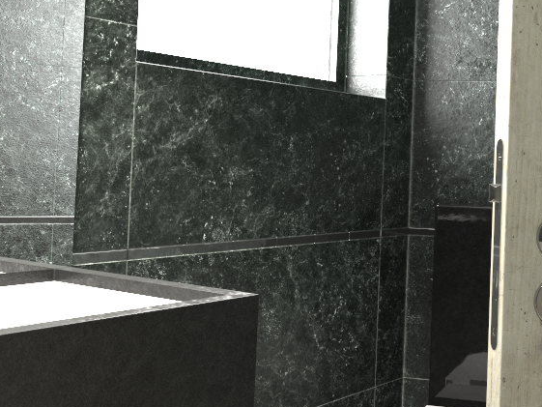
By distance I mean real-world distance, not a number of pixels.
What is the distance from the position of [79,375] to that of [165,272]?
3.02 feet

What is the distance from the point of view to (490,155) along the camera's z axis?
9.79 ft

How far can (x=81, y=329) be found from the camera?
55.1 inches

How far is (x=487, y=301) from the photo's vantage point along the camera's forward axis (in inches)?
109

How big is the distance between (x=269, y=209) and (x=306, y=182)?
183mm

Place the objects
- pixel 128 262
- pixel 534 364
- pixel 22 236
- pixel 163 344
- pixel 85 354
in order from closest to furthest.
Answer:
pixel 534 364
pixel 85 354
pixel 163 344
pixel 22 236
pixel 128 262

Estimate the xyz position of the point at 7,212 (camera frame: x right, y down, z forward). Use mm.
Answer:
(-539, 13, 1947)

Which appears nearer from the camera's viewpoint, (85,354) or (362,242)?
(85,354)

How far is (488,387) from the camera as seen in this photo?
1.09m

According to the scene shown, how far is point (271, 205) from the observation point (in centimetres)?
259

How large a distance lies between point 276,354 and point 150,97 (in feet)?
2.92

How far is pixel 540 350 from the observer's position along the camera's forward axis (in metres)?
1.04

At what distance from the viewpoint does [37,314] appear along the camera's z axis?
187cm

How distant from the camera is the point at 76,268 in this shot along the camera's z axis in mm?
2049

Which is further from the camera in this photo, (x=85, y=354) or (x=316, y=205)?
(x=316, y=205)

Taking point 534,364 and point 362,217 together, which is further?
point 362,217

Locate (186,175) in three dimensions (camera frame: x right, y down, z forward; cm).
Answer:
(-22, -8, 235)

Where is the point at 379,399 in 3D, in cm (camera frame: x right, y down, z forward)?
(38, 70, 305)

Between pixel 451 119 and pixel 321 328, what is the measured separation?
35.3 inches

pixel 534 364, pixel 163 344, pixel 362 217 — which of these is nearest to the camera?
pixel 534 364

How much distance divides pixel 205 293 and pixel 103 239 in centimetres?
54

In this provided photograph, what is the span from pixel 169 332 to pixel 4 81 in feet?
2.37

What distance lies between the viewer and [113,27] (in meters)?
2.15
